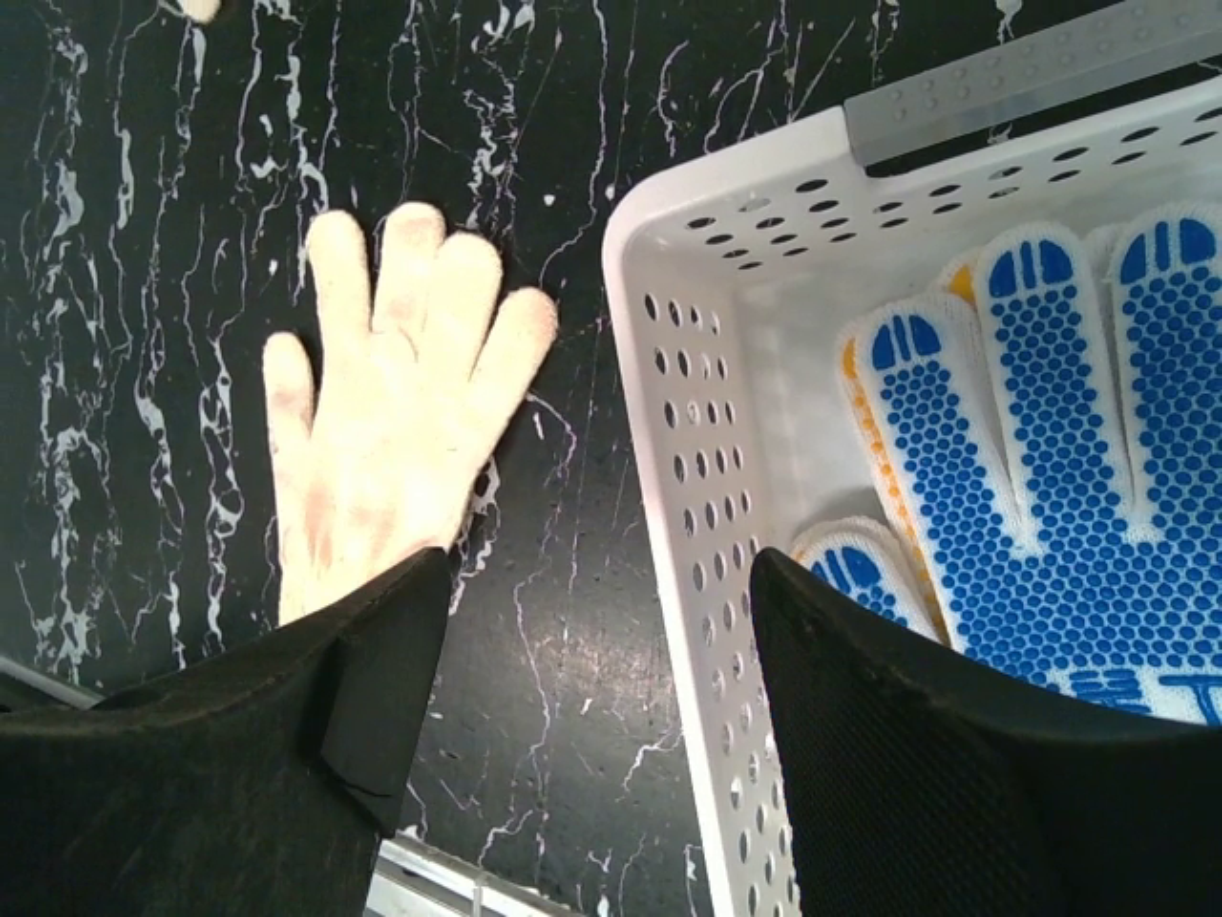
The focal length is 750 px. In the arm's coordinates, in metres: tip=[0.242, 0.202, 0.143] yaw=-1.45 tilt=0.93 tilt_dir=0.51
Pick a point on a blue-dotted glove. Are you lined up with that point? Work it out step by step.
Blue-dotted glove: at (1058, 501)
Spot straight below the gripper: (706, 533)
Offset right in the picture: about 0.086 m
Offset up in the picture: about 0.009 m
Picture right, in the arm's axes = (cos(yaw), sin(yaw)) = (cos(-1.45), sin(-1.45)) = (0.121, -0.993)
Picture up, in the arm's axes = (-sin(yaw), cos(yaw)) = (0.993, 0.121)
Move = offset right * picture right + offset up * picture up = 0.086 * (0.121, -0.993) + 0.009 * (0.993, 0.121) = (0.019, -0.084) m
New position = tip + move = (0.242, 0.202) + (0.019, -0.084) = (0.261, 0.118) m
Length of the move = sqrt(0.019^2 + (-0.084)^2) = 0.086 m
Lined up (within 0.02 m)? 0.086 >= 0.02, so no
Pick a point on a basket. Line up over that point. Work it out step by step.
Basket: at (749, 249)
Spot straight below the gripper: (706, 533)
Offset right in the picture: about 0.004 m
Offset up in the picture: about 0.082 m
Picture right, in the arm's axes = (cos(yaw), sin(yaw)) = (cos(-1.45), sin(-1.45)) = (0.121, -0.993)
Picture up, in the arm's axes = (-sin(yaw), cos(yaw)) = (0.993, 0.121)
Move = offset right * picture right + offset up * picture up = 0.004 * (0.121, -0.993) + 0.082 * (0.993, 0.121) = (0.082, 0.006) m
New position = tip + move = (0.242, 0.202) + (0.082, 0.006) = (0.324, 0.208) m
Length of the move = sqrt(0.082^2 + 0.006^2) = 0.082 m
Already lined up (within 0.02 m)? 0.082 >= 0.02, so no
